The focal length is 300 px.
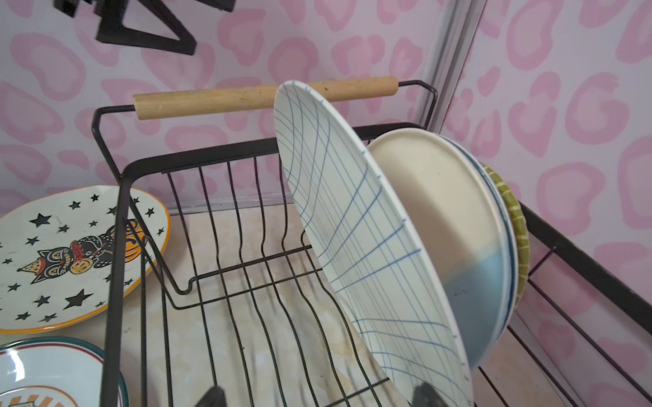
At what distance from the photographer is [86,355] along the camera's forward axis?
0.269 metres

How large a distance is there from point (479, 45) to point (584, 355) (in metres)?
0.374

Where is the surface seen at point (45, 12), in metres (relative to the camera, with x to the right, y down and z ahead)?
(-0.312, -0.197, 0.346)

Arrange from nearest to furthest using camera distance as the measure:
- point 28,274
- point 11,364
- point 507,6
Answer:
1. point 11,364
2. point 28,274
3. point 507,6

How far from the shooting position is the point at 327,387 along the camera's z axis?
28.3cm

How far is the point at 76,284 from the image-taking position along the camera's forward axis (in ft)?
1.087

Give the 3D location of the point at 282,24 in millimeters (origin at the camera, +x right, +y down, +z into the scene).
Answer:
(-58, -215, 411)

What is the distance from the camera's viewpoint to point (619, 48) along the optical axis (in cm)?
28.6

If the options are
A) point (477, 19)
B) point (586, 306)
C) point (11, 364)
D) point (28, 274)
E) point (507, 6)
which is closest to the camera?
point (11, 364)

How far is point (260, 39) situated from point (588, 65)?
36.0 centimetres

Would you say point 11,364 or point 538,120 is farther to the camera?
point 538,120

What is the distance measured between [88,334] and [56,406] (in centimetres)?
6.6

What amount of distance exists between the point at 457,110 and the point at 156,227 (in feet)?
1.522

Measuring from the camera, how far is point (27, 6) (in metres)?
0.340

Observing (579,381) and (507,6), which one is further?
(507,6)

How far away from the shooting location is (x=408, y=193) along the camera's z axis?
0.263m

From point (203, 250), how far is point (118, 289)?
8.98 inches

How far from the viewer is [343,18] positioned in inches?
16.71

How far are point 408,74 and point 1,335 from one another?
0.590 metres

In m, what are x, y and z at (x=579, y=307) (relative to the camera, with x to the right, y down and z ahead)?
(0.262, 0.102, 0.316)

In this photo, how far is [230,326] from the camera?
32.0 cm

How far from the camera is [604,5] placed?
297 millimetres
